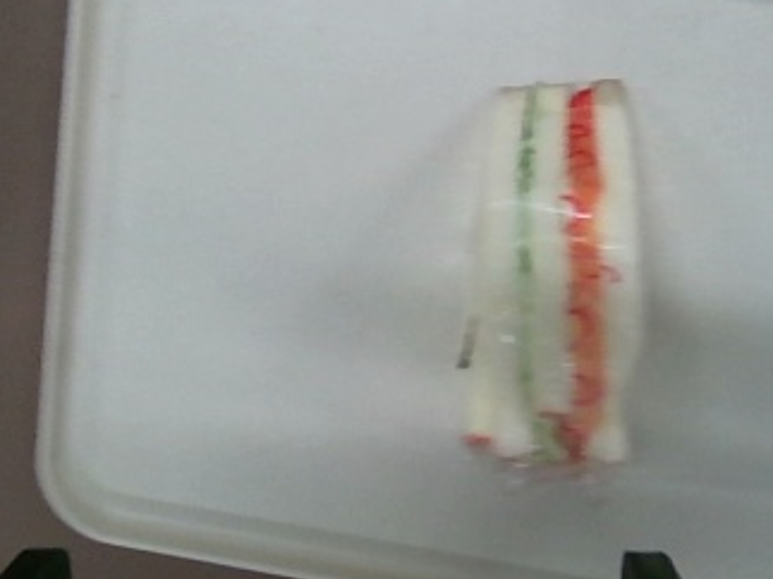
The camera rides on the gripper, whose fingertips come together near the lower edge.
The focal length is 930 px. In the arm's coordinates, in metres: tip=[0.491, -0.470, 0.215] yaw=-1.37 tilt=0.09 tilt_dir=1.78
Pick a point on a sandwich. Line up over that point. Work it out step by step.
Sandwich: at (549, 281)
Going straight down, the gripper lands at: (435, 310)
Gap right in the image ≈ 0.043 m
Gap up in the image ≈ 0.016 m
Image right, in the arm's axes = (cos(yaw), sin(yaw)) = (cos(-1.37), sin(-1.37)) = (0.199, -0.980)
Image up, in the arm's axes = (-sin(yaw), cos(yaw)) = (0.980, 0.199)
Move = gap right × image right + gap up × image up = 0.043 × (0.199, -0.980) + 0.016 × (0.980, 0.199) = (0.024, -0.039) m
Target = tip + move = (0.491, -0.470) + (0.024, -0.039) = (0.515, -0.509) m
Distance to move = √(0.024² + (-0.039)²) = 0.046 m
Lined up to begin with (within 0.02 m)? 0.046 ≥ 0.02, so no
